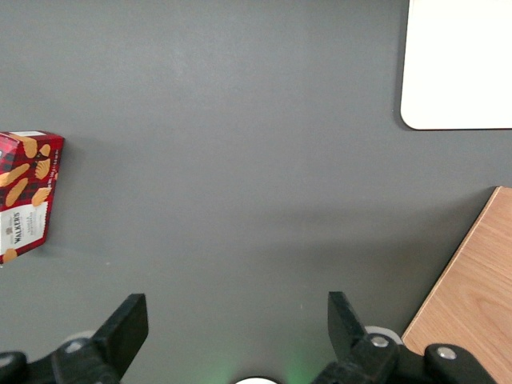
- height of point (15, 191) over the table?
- Its height is 3.1 inches.
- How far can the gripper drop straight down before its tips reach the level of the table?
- The tips are 16.0 inches up.
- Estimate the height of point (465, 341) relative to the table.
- Its height is 5.8 inches.
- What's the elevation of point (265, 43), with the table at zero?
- It's 0.0 inches up.
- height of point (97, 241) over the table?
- It's 0.0 inches up.
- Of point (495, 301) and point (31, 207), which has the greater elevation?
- It's point (495, 301).
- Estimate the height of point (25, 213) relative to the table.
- Its height is 2.1 inches.
